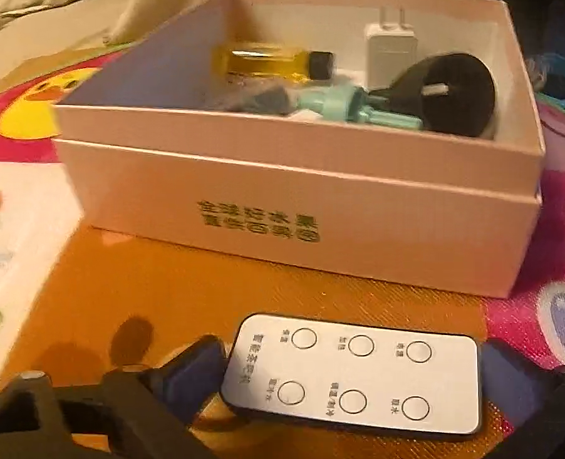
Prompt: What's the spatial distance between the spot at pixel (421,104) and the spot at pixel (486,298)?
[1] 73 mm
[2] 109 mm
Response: 2

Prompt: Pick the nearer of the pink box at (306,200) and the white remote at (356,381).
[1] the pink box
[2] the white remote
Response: 2

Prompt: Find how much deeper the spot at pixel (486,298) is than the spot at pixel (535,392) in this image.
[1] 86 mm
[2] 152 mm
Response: 1

